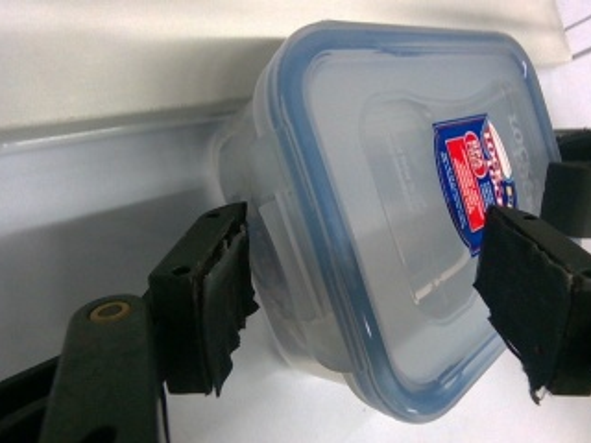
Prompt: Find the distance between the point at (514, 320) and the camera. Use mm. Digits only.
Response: 76

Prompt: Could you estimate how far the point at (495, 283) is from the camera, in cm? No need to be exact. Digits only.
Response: 8

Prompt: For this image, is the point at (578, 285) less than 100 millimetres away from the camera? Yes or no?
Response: yes

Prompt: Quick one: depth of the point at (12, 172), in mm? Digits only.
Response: 96

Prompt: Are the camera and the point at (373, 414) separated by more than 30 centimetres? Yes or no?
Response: no

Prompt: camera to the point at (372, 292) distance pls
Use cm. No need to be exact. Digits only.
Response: 7

